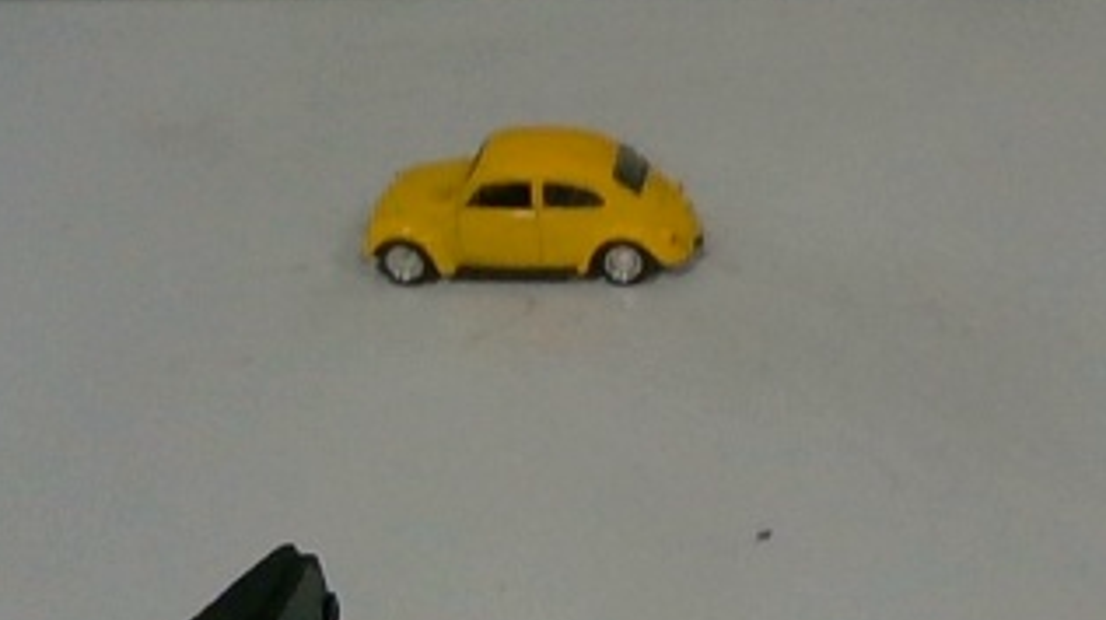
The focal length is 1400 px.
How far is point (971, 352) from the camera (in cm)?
45.7
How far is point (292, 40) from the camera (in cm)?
65.4
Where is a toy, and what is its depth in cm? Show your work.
Position in the image: (551, 201)
Edge pixels: (376, 206), (691, 206)
Size in the image = 691 - 376 = 315 px
Real size ≈ 10.8 cm
Distance = focal length · real size / size in the image = 1400 · 10.8 / 315 = 48.0 cm
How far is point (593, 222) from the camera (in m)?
0.47
